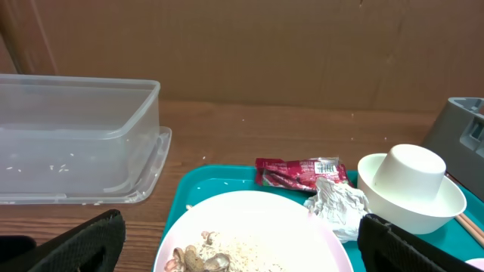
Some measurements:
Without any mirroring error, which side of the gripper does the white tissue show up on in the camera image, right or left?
Right.

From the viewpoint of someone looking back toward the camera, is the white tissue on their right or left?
Left.

